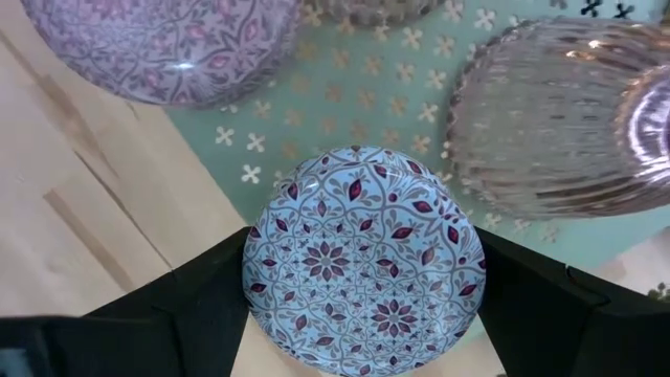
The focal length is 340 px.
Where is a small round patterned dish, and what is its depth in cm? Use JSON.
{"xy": [363, 266], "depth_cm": 8.2}
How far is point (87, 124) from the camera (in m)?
0.246
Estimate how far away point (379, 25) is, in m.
0.104
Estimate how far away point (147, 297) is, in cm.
6.2
